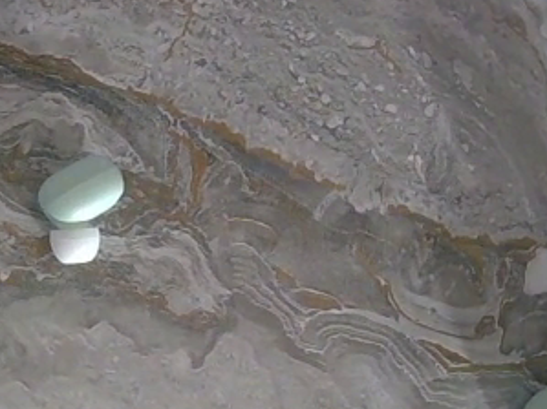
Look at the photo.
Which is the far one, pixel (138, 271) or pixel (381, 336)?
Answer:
pixel (381, 336)
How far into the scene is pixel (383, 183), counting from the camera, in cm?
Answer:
23.2 cm
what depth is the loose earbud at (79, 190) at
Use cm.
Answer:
17.3 cm
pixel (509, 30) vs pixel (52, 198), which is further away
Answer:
pixel (509, 30)
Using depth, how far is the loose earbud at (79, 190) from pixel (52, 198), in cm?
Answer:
0.7 cm
